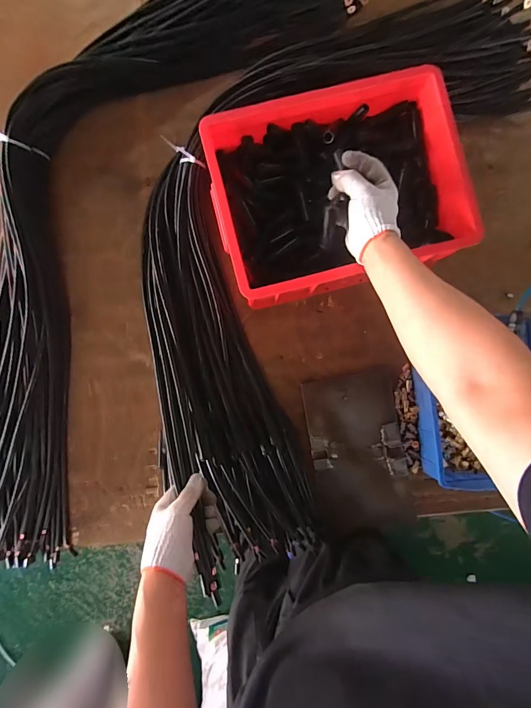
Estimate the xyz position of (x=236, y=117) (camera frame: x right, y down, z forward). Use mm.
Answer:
(-52, -429, 629)

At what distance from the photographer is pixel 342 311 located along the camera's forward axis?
695 mm

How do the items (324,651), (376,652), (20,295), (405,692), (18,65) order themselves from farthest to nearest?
(18,65) → (20,295) → (324,651) → (376,652) → (405,692)

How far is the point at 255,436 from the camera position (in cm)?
63.2

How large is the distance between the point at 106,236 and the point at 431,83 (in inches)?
25.08

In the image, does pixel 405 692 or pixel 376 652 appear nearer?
pixel 405 692

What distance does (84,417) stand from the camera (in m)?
0.682

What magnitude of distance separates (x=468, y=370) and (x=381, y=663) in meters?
0.278

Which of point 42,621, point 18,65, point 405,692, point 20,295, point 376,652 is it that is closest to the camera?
point 405,692

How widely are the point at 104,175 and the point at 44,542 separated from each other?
2.354 ft

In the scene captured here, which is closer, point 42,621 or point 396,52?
point 396,52

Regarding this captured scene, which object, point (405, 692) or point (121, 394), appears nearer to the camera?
point (405, 692)

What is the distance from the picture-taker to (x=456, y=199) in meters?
0.584

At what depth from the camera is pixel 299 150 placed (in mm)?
608

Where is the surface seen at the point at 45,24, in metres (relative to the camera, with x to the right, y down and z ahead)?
(-0.459, -0.689, 0.722)

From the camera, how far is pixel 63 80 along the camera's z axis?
62.8 cm

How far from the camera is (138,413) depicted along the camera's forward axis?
2.258 ft

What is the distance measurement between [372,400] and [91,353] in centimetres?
55.3

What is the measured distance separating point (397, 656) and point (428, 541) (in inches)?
51.36

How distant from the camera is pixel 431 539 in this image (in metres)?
1.397

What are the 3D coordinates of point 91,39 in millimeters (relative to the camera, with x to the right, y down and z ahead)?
(-354, -639, 704)

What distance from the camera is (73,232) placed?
669 mm

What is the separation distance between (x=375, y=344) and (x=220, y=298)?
31.7cm
